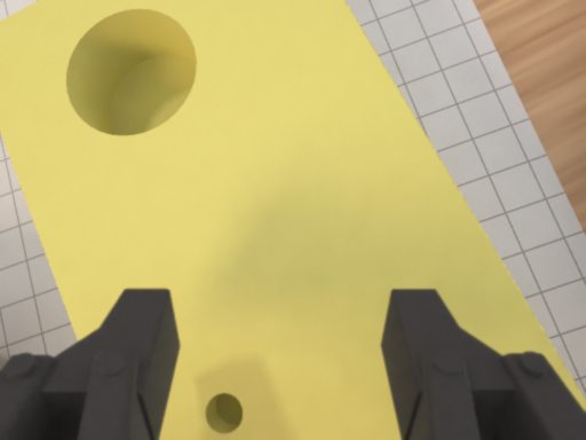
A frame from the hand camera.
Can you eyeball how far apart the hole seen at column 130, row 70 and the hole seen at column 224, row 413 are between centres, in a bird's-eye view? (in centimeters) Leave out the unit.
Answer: 10.0
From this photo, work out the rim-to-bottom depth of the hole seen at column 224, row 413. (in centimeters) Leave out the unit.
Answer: 1.0
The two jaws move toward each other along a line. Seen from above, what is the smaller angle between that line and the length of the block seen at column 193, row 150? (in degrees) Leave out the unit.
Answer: 64
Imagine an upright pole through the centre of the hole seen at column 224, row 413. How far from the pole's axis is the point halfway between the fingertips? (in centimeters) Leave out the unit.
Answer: 2.9
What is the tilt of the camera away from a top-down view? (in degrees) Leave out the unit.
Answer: 12
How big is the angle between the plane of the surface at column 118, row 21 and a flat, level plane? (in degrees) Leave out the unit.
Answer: 90
